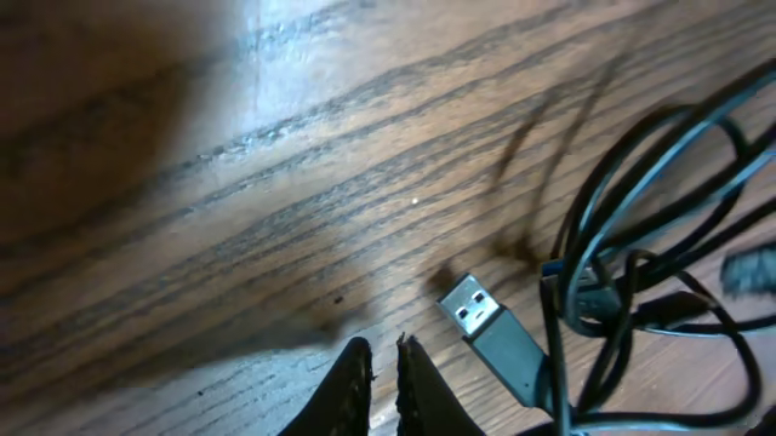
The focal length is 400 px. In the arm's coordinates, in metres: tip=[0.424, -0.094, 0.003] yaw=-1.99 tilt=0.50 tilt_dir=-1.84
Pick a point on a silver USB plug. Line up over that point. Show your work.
Silver USB plug: at (471, 307)
Spot straight below the gripper: (365, 331)
Error right in the picture ≈ 0.029 m
Error up in the picture ≈ 0.003 m
Picture right, in the arm's axes = (cos(yaw), sin(yaw)) = (cos(-1.99), sin(-1.99)) = (-0.407, -0.913)
Picture up, in the arm's axes = (-sin(yaw), cos(yaw)) = (0.913, -0.407)
Move = error right * picture right + error up * picture up = 0.029 * (-0.407, -0.913) + 0.003 * (0.913, -0.407) = (-0.009, -0.028) m
Target = tip + move = (0.424, -0.094) + (-0.009, -0.028) = (0.415, -0.122) m
Distance to move = sqrt((-0.009)^2 + (-0.028)^2) = 0.029 m
Lined up to begin with (within 0.02 m)? 0.029 >= 0.02, so no
